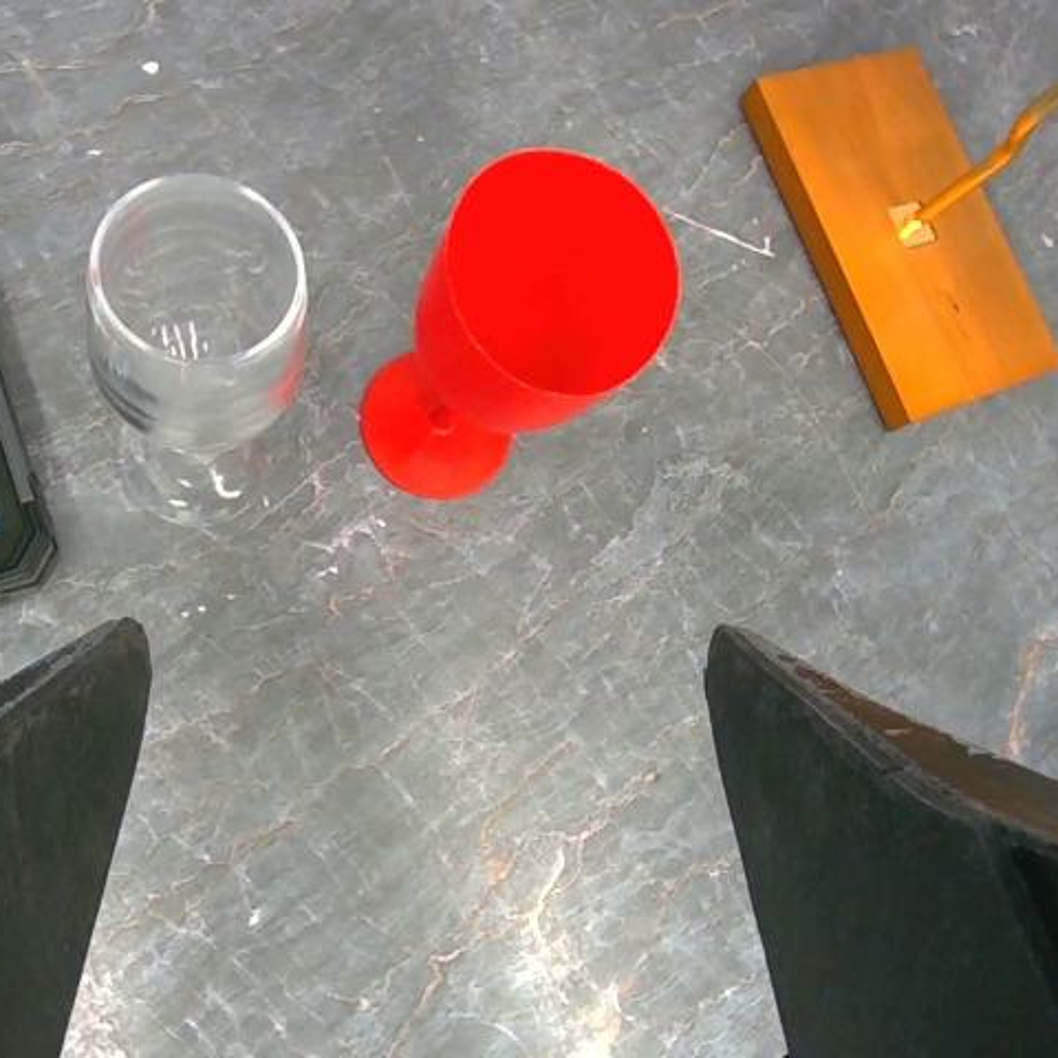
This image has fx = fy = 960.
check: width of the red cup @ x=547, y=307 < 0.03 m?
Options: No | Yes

No

